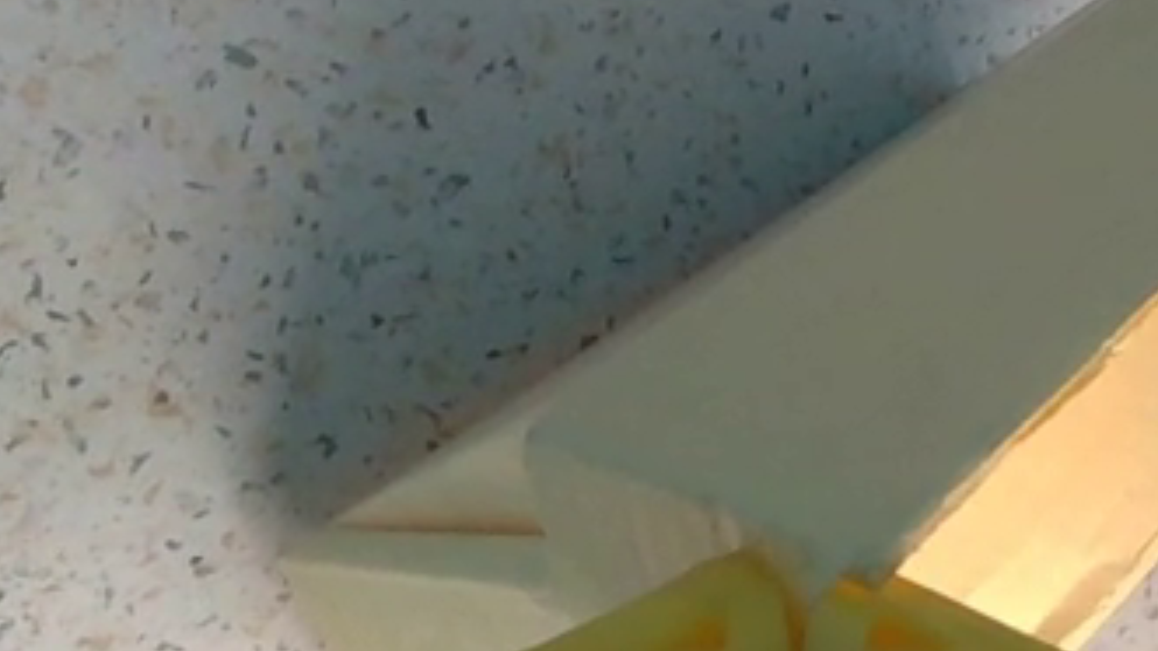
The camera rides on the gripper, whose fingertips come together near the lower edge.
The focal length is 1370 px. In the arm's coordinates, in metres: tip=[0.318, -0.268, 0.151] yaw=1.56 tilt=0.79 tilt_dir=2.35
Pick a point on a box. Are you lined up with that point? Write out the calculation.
Box: pixel (1026, 225)
Spot straight below the gripper: (619, 560)
Offset right in the picture ≈ 0.039 m
Offset up in the picture ≈ 0.027 m
Picture right, in the arm's axes = (cos(yaw), sin(yaw)) = (cos(1.56), sin(1.56)) = (0.011, 1.000)
Picture up, in the arm's axes = (-sin(yaw), cos(yaw)) = (-1.000, 0.011)
Move = offset right × picture right + offset up × picture up = 0.039 × (0.011, 1.000) + 0.027 × (-1.000, 0.011) = (-0.027, 0.039) m
Goal = tip + move = (0.318, -0.268) + (-0.027, 0.039) = (0.291, -0.229) m
Distance to move = √((-0.027)² + 0.039²) = 0.047 m
Lined up (within 0.02 m)? 0.047 ≥ 0.02, so no
